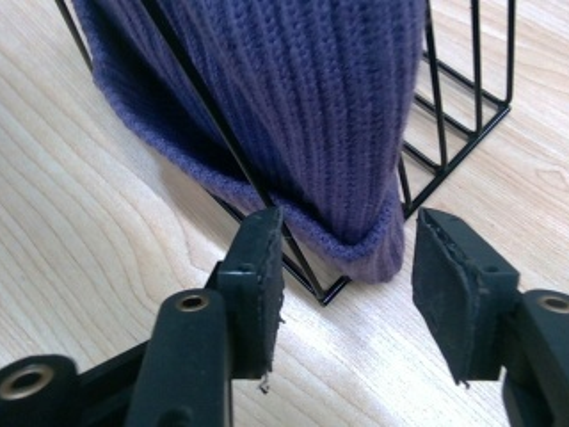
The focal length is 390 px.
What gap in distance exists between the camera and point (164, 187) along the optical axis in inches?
8.31

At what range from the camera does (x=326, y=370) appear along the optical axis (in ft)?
0.552

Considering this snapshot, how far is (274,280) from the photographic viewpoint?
85 millimetres

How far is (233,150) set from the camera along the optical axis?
117mm

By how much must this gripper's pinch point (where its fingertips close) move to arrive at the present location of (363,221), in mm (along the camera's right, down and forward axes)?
(8, -4, 13)

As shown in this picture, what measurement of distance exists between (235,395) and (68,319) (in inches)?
3.38

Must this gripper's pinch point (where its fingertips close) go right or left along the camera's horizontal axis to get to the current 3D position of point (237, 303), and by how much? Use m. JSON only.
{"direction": "left", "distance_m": 0.027}

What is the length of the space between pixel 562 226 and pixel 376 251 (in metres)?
0.122

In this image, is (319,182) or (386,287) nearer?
(319,182)

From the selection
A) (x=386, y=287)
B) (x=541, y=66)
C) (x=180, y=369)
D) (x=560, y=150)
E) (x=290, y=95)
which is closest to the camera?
(x=180, y=369)

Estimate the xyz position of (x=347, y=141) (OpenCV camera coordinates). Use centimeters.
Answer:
(1.7, -1.9, 10.1)

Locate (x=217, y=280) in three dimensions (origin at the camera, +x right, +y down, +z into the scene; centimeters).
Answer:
(-1.3, 1.3, 7.5)

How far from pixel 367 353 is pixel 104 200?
15.4 cm

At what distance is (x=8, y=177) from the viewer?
22.1cm

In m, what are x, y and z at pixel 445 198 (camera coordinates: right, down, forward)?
(0.085, -0.008, 0.197)

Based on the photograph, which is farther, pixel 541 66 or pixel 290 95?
pixel 541 66

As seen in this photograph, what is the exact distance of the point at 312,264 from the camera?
18.7 centimetres

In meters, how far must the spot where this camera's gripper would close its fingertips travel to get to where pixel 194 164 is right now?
0.074

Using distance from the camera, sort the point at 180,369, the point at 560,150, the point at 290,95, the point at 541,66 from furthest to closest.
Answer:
1. the point at 541,66
2. the point at 560,150
3. the point at 290,95
4. the point at 180,369

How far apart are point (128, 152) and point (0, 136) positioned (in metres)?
0.076

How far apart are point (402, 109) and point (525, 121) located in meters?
0.163

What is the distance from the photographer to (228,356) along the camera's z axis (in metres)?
0.062

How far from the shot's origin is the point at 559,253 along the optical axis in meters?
0.181

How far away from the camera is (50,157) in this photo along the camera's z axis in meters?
0.224

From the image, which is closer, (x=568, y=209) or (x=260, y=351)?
(x=260, y=351)

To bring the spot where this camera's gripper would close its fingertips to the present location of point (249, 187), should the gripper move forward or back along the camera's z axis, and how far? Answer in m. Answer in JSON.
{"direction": "forward", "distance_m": 0.035}

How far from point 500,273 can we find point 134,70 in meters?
0.171
